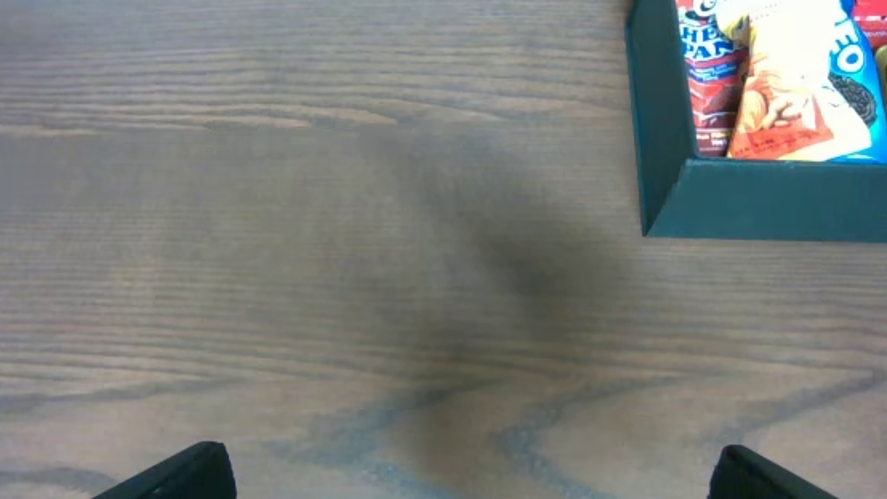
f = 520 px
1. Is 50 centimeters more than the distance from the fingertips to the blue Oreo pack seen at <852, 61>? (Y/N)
Y
